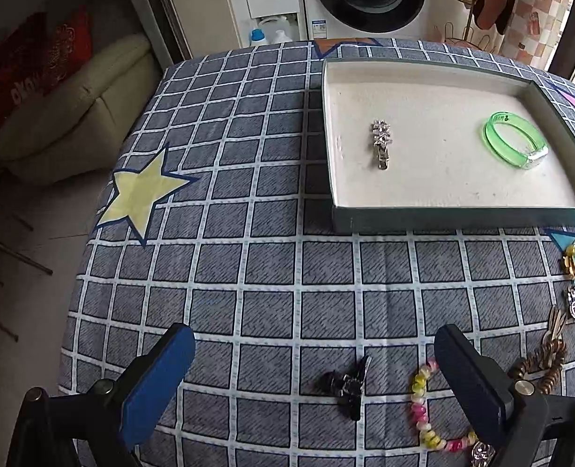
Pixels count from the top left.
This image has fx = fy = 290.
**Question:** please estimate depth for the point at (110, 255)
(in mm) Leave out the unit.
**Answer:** 251

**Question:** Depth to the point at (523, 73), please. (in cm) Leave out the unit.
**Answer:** 29.5

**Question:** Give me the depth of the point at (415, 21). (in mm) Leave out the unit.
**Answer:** 989

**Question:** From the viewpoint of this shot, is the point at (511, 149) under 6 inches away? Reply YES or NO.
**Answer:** NO

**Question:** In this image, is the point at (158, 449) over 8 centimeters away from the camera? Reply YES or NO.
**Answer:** YES

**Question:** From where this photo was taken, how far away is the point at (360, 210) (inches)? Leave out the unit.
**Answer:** 7.3

